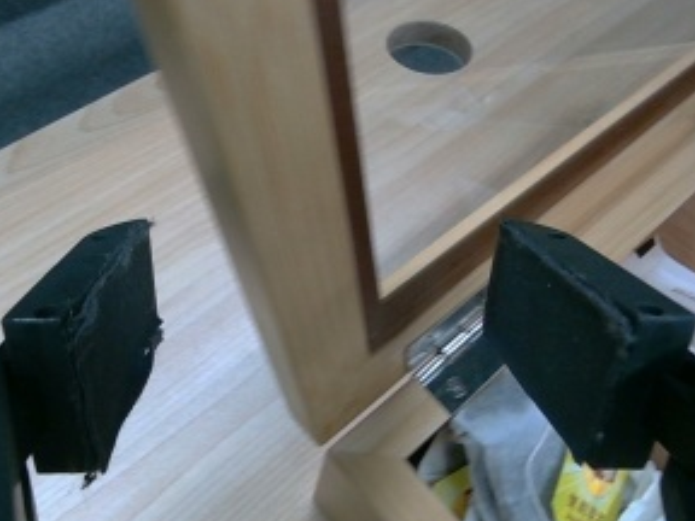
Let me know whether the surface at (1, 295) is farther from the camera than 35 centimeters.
no
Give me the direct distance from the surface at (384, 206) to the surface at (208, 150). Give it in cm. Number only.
18.3
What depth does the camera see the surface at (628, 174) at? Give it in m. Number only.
0.163
